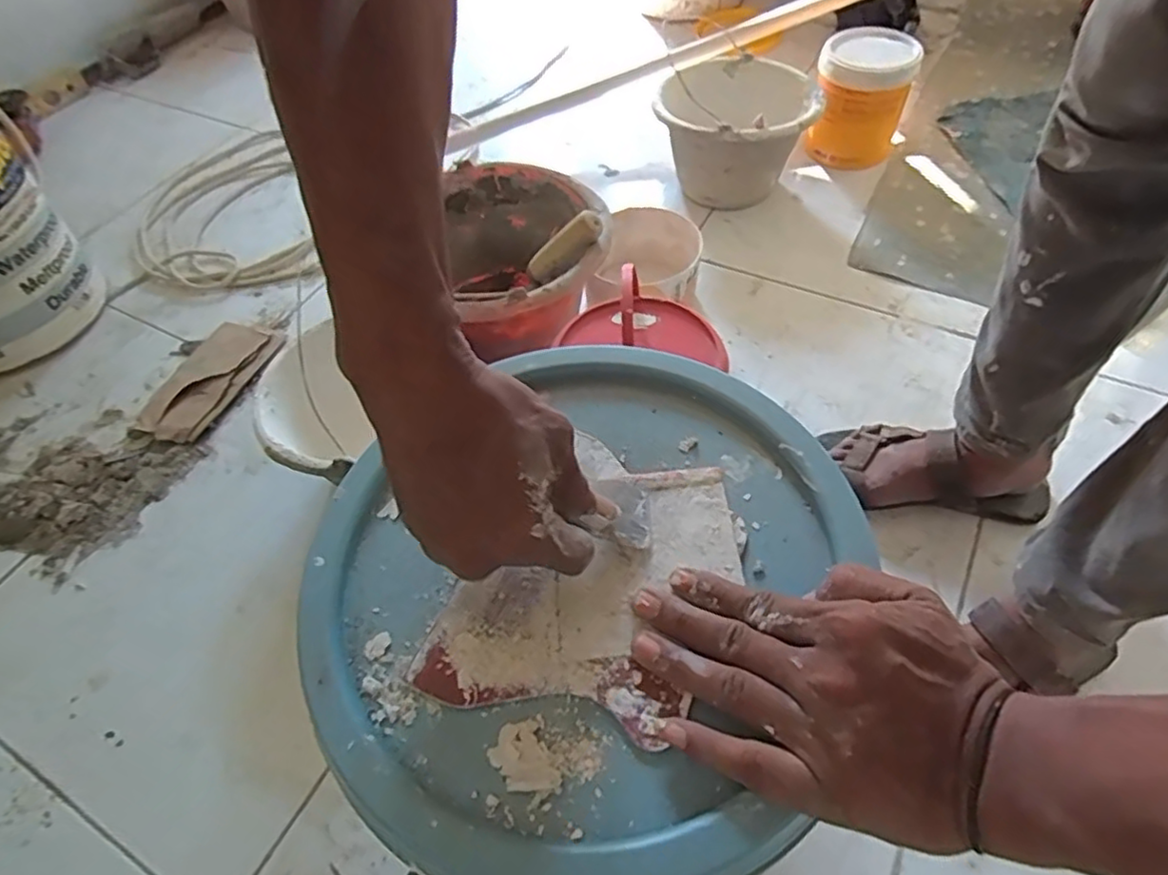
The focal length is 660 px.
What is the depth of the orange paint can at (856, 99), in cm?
114.1
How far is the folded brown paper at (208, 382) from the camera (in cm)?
96.4
